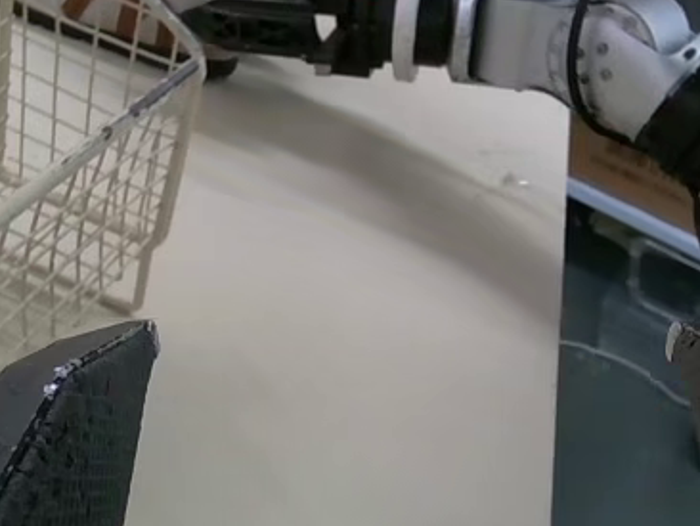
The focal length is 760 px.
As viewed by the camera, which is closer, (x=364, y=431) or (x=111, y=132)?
(x=111, y=132)

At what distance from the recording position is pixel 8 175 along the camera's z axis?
0.29 metres

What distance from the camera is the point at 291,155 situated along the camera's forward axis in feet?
1.34

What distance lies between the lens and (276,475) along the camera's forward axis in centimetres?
25.5

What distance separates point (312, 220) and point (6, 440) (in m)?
0.31

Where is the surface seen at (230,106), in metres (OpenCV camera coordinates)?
(-0.066, -0.088, 0.426)

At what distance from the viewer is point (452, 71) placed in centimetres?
40.2

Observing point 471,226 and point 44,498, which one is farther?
point 471,226

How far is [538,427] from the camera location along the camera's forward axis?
0.31m

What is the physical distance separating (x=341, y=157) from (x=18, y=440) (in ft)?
1.20

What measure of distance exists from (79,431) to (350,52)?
1.141ft

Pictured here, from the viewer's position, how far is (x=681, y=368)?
10.0cm

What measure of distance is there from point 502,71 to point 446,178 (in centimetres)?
7.3

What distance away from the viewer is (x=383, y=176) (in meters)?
0.42

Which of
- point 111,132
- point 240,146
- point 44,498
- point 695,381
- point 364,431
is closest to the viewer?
point 44,498

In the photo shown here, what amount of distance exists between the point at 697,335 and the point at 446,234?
1.002 feet

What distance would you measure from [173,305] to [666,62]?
0.25 meters

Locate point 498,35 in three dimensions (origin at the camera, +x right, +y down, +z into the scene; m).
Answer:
(0.075, -0.115, 0.386)

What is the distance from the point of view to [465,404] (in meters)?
0.31

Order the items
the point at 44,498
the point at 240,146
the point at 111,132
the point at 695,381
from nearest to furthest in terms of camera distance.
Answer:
the point at 44,498 → the point at 695,381 → the point at 111,132 → the point at 240,146

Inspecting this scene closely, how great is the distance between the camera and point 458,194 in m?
0.43

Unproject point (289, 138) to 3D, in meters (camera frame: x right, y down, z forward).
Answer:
(-0.033, -0.069, 0.419)

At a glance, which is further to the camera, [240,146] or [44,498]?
[240,146]
